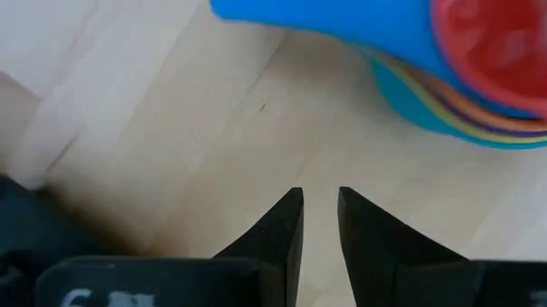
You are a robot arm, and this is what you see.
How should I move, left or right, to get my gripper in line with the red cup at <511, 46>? right
